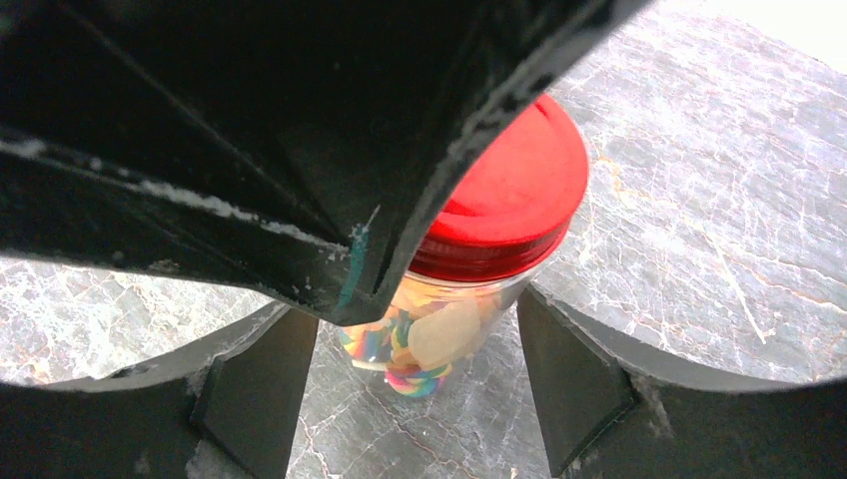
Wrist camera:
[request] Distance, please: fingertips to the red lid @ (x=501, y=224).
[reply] 65 mm.
